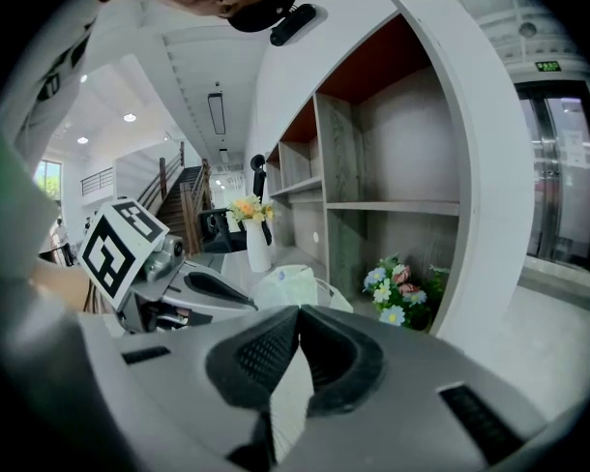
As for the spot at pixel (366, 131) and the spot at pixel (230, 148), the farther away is the spot at pixel (230, 148).
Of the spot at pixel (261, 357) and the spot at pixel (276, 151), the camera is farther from the spot at pixel (276, 151).
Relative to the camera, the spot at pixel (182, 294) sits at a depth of 11.7 centimeters.
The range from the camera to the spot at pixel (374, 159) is 30.1 centimeters.
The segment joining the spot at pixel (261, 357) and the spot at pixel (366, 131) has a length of 45.1 centimeters.
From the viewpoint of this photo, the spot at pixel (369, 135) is 29.3 centimeters away.
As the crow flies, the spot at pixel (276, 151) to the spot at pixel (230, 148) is 408.8 centimeters.
